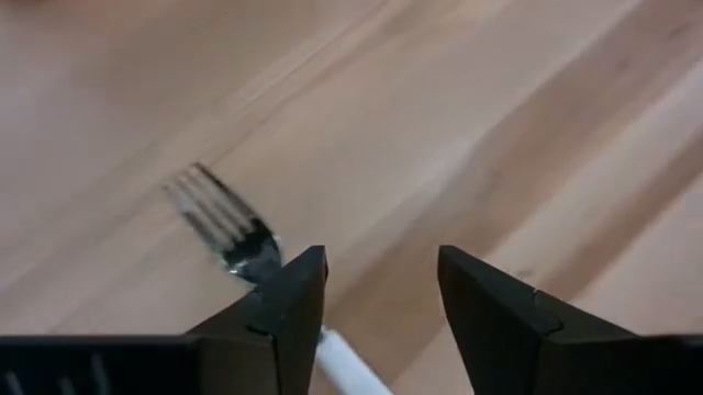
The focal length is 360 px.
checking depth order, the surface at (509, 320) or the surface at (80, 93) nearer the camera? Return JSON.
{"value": "surface at (509, 320)"}

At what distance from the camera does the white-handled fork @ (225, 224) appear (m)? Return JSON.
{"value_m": 0.151}

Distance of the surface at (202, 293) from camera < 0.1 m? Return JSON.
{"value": false}

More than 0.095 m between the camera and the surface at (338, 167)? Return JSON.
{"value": true}

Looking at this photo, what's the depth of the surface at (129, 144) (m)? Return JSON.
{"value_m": 0.149}

